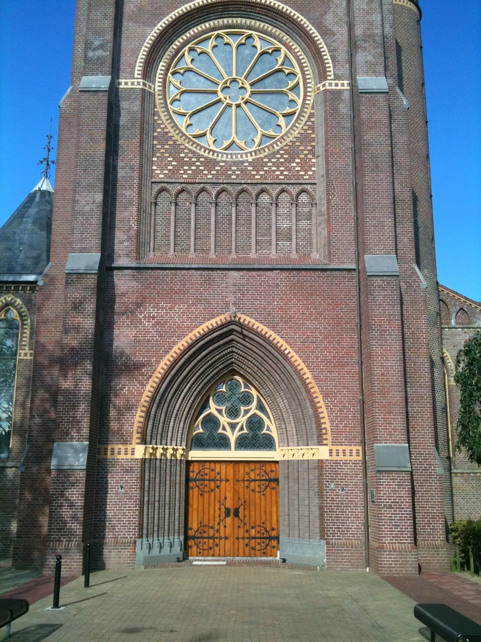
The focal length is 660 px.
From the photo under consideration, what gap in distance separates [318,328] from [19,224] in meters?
10.1

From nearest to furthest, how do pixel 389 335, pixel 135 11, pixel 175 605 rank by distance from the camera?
1. pixel 175 605
2. pixel 389 335
3. pixel 135 11

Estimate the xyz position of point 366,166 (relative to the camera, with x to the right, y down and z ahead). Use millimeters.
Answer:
(2887, -3542, 15234)

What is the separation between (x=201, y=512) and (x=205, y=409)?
7.50ft

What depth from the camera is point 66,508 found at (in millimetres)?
13250

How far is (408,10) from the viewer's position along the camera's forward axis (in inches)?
793

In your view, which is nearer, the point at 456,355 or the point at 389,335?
the point at 389,335

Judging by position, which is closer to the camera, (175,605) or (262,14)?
(175,605)

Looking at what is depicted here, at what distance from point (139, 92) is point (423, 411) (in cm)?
1016

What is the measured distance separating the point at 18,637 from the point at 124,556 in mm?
5333

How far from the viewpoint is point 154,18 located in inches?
661

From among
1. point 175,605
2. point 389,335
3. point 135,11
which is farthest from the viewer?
point 135,11

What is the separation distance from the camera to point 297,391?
14820mm

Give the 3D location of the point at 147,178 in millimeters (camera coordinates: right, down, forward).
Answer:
(-2241, -3438, 16062)

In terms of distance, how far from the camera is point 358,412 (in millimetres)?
14539

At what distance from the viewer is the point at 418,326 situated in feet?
48.8

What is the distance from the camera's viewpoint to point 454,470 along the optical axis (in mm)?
18578

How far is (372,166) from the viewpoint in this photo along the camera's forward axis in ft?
49.9

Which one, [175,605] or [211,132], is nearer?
[175,605]

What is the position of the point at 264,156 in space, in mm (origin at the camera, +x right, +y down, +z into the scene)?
(588, -4039, 16281)

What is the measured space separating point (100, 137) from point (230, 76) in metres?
3.90

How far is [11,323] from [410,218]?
34.4 ft

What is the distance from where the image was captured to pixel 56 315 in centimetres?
1523
